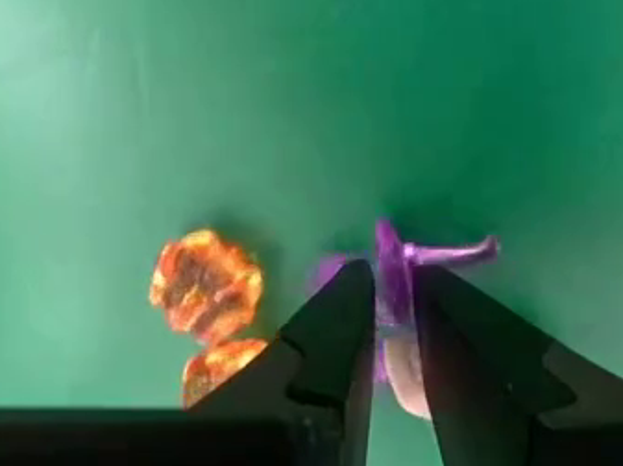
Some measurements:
Q1. Wedging a spacer between the small purple trinket located at [394, 261] and the orange trinket located at [202, 282], should it be placed just right or left of the small purple trinket located at [394, 261] in the image?
A1. left

Q2. To slide the small purple trinket located at [394, 261] away from the orange trinket located at [202, 282], which way should I push it, right or left, from the camera's view?
A2. right

